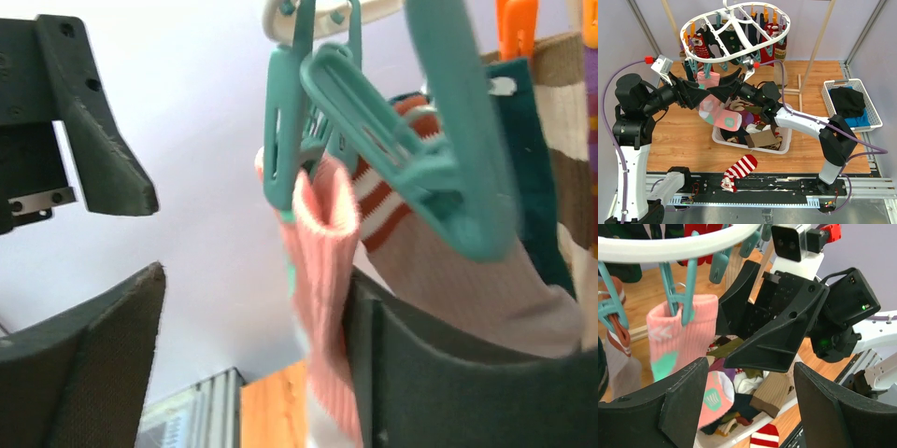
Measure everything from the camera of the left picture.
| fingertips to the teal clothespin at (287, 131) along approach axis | 1 inch |
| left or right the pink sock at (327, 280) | right |
